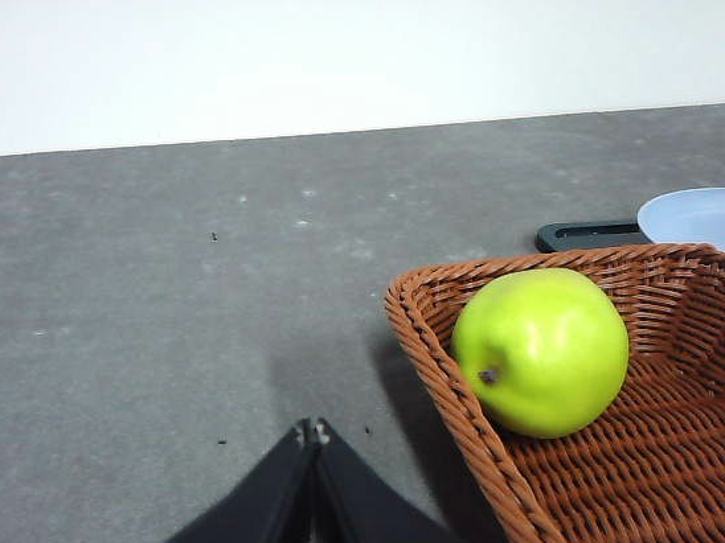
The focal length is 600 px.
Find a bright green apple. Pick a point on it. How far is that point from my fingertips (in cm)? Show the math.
Where the fingertips would meet: at (311, 439), depth ~ 13.3 cm
Bright green apple: at (540, 349), depth ~ 23.9 cm
Ahead = object depth - fingertip depth = 23.9 - 13.3 = 10.6 cm
Right of the fingertips ~ 9.1 cm
Down from the fingertips ~ -1.4 cm
Total distance = sqrt(ahead**2 + right**2 + down**2) = sqrt(10.6**2 + 9.1**2 + (-1.4)**2) = 14.0 cm
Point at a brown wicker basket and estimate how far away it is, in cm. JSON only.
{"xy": [461, 398], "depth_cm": 22.5}
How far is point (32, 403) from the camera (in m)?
0.326
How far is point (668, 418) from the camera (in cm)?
28.8
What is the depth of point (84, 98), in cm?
66.8
